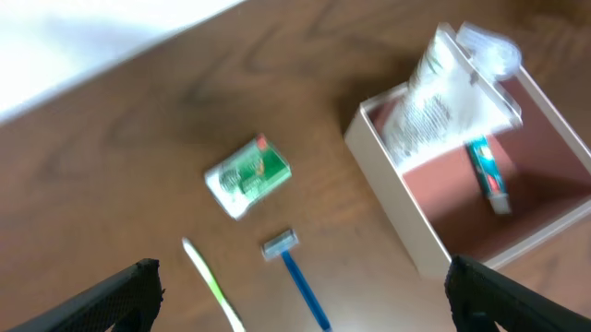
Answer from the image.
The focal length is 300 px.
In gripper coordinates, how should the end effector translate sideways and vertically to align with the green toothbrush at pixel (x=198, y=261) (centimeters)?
To line the gripper up with the green toothbrush at pixel (x=198, y=261) in its own frame, it should move 11.4 cm to the left and 17.7 cm down.
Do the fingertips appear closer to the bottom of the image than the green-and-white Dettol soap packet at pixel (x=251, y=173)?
Yes.
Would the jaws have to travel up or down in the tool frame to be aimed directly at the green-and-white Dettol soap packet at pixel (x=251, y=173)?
Move down.
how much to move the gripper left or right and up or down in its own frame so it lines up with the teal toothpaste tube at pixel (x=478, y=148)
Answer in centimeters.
Move the gripper 23.2 cm to the right and 7.5 cm down.
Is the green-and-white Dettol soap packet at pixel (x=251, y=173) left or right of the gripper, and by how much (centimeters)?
5.3 cm to the left or so.
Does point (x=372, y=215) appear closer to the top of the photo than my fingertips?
Yes.
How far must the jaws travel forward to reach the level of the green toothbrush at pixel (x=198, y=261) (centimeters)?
Approx. 18.9 cm.
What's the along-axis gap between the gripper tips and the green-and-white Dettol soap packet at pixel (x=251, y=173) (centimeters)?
About 23.8 cm, forward only.
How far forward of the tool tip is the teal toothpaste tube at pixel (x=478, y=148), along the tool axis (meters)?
0.283 m from the fingertips.
